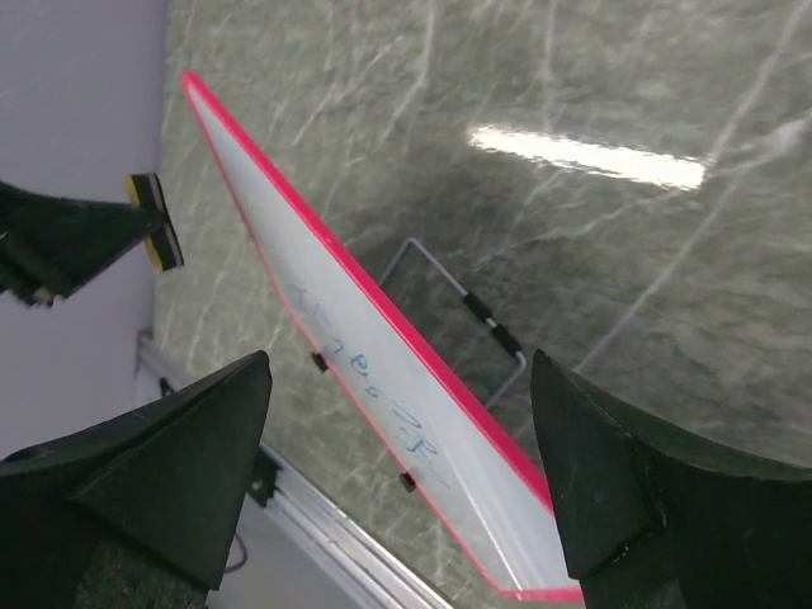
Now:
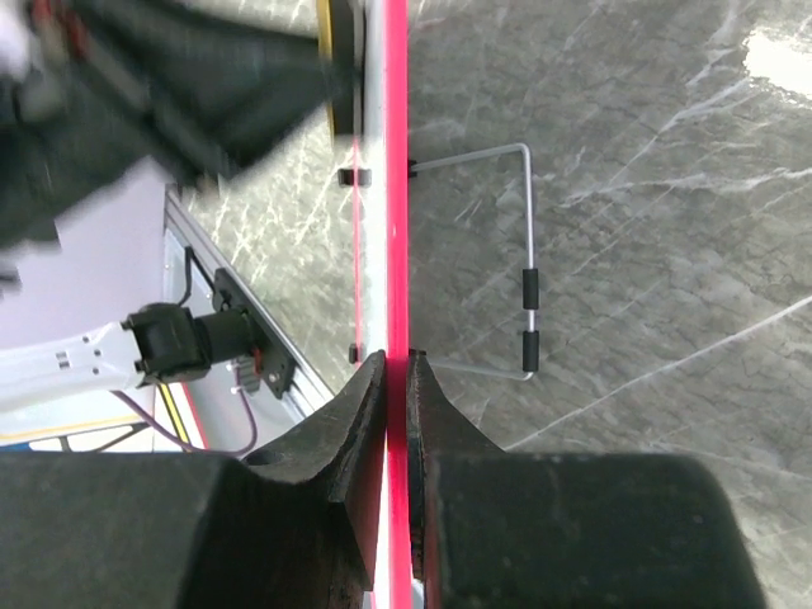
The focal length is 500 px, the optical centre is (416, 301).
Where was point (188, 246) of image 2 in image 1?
[161, 379]
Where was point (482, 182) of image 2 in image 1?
[413, 266]
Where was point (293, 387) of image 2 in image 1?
[277, 492]
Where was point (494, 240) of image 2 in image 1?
[429, 309]
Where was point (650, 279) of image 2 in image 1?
[545, 309]
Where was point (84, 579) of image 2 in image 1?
on the gripper
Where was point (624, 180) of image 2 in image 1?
[511, 243]
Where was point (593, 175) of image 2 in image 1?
[489, 244]
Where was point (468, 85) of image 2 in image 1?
[390, 199]
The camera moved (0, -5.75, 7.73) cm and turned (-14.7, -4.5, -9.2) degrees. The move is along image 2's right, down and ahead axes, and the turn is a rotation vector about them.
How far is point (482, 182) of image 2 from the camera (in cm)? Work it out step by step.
Same point in image 1: (413, 266)
Lens distortion: small
Corrected for the turn = (413, 266) rotated by (14.7, 4.5, 9.2) degrees = (470, 135)
Parallax in y = 135 - 182 = -47 px
Pixels from centre = 135 - 301 = -166 px
Depth = (focal length · move down - pixels from centre · move ahead) / parallax = (500 · (-5.75) - (-166) · 7.73) / (-47) = (-2875 - (-1283.18)) / (-47) = -1591.82 / (-47) = 33.9 cm
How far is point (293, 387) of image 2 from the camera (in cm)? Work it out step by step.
Same point in image 1: (277, 492)
Lens distortion: small
Corrected for the turn = (277, 492) rotated by (14.7, 4.5, 9.2) degrees = (308, 334)
Parallax in y = 334 - 387 = -53 px
Pixels from centre = 334 - 301 = 33 px
Depth = (focal length · move down - pixels from centre · move ahead) / parallax = (500 · (-5.75) - 33 · 7.73) / (-53) = (-2875 - 255.09) / (-53) = -3130.09 / (-53) = 59.1 cm
